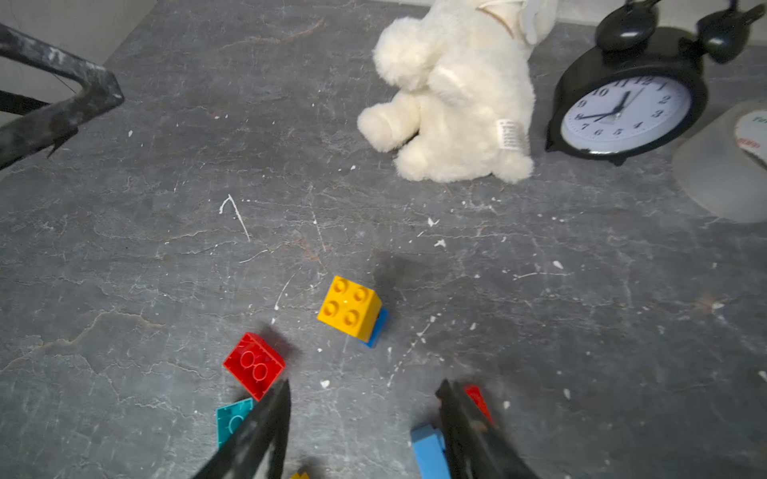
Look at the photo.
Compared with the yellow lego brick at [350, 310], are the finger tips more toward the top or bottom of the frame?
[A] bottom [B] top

A

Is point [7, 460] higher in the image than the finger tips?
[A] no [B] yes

A

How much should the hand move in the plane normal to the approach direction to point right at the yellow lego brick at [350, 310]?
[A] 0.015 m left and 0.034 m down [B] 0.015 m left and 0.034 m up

A

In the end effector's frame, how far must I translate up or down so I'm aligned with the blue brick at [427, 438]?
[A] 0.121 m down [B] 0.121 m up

A

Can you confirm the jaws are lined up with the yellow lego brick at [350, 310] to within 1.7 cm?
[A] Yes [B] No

B

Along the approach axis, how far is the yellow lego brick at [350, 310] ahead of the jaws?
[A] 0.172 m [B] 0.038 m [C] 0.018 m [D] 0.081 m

D

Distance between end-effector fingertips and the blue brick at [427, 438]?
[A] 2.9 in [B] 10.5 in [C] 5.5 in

C

